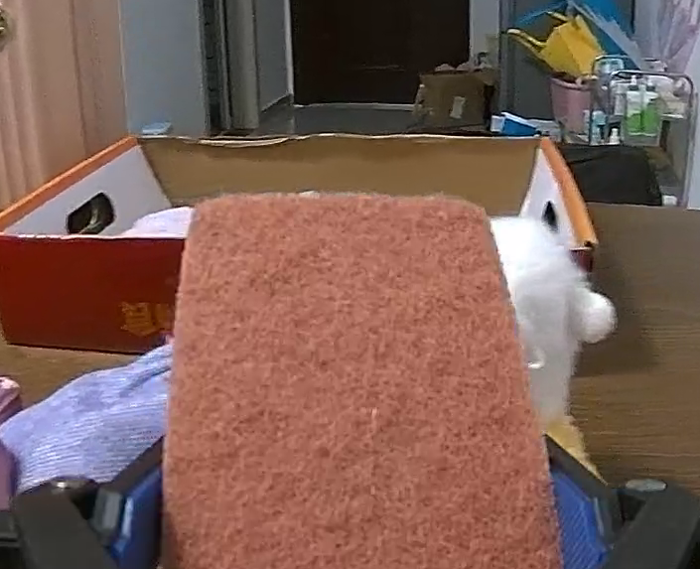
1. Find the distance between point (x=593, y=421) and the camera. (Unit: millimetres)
323 millimeters
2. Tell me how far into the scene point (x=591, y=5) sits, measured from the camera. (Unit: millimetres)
2345 millimeters
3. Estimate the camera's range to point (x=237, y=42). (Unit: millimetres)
3844 millimeters
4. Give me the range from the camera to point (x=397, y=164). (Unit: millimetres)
552 millimeters
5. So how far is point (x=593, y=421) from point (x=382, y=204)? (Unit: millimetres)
216 millimeters
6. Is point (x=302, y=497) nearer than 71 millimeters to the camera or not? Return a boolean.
false
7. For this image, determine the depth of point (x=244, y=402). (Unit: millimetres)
121 millimeters
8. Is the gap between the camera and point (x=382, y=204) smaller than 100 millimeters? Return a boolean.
false
